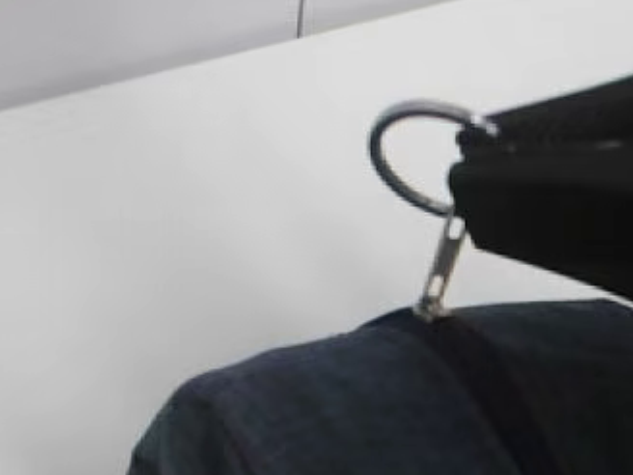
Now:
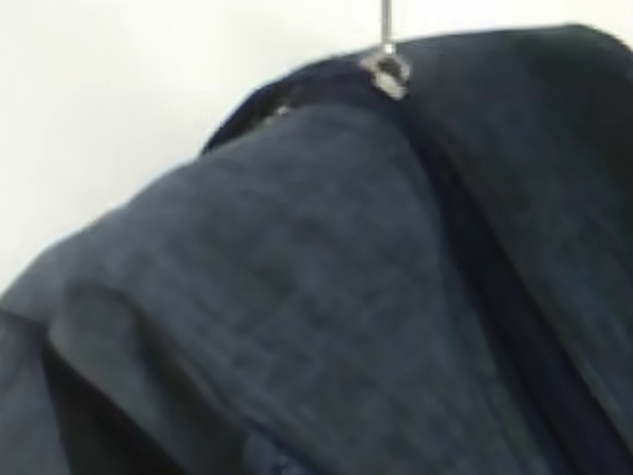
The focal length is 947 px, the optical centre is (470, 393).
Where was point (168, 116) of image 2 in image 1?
[246, 316]
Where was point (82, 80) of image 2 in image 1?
[177, 277]
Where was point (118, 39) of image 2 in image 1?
[214, 247]
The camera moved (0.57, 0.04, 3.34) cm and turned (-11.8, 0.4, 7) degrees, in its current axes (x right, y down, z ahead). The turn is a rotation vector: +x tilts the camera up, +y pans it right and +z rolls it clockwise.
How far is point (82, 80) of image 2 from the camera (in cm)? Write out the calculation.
Same point in image 1: (177, 277)
Lens distortion: small
Without the rotation = (177, 277) rotated by (11.8, -0.4, -7) degrees = (132, 111)
Shift in x = 132 - 82 = 50 px
Pixels from centre = 132 - 470 = -338 px
Depth = (focal length * move right - pixels from centre * move ahead) / shift = (947 * 0.57 - (-338) * 3.34) / 50 = (539.79 - (-1128.92)) / 50 = 1668.71 / 50 = 33.4 cm
